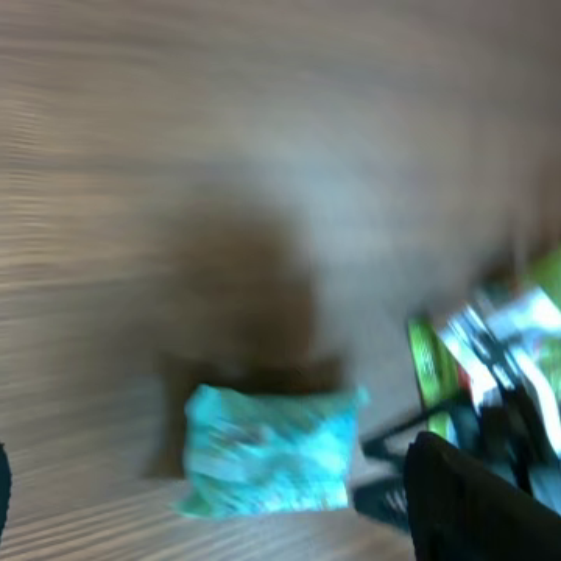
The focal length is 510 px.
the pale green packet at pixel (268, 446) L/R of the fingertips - right
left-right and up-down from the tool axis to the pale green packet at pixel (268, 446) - 3.3cm to the right / 13.5cm down
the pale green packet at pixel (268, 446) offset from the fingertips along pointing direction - 14.3cm
